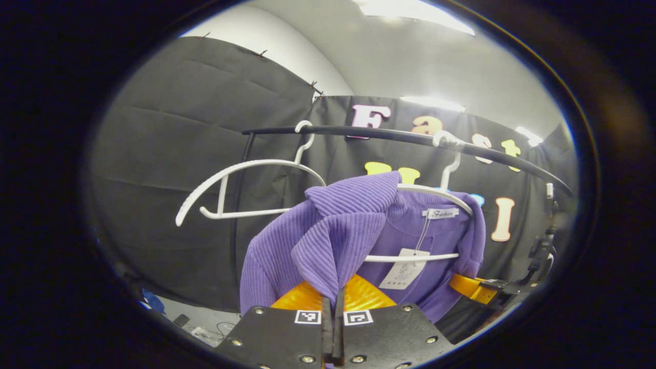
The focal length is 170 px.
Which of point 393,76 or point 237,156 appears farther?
point 393,76

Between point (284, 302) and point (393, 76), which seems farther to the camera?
point (393, 76)

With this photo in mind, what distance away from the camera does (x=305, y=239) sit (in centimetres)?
11.2

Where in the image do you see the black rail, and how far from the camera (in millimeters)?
(389, 134), 219 millimeters

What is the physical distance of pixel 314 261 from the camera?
101 millimetres

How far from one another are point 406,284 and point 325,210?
20.1cm

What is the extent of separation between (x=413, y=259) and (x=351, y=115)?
1.20m

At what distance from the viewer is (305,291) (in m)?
0.09

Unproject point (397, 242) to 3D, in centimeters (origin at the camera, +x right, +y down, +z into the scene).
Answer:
(8.7, 8.0, 18.3)

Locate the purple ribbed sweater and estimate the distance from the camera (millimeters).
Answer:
(328, 241), 110 millimeters

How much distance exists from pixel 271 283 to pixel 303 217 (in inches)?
3.26

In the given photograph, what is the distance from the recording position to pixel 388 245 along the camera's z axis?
0.590 feet

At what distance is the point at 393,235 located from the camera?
18.1cm

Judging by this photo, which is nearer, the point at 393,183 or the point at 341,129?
the point at 393,183

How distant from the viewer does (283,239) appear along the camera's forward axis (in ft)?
0.44

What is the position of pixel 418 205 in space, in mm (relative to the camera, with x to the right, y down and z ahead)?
(112, 27, 182)

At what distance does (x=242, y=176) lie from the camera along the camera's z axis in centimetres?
41.7

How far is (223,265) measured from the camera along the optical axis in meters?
0.74

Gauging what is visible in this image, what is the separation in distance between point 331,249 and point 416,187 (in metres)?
0.12

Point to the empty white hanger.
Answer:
(246, 189)
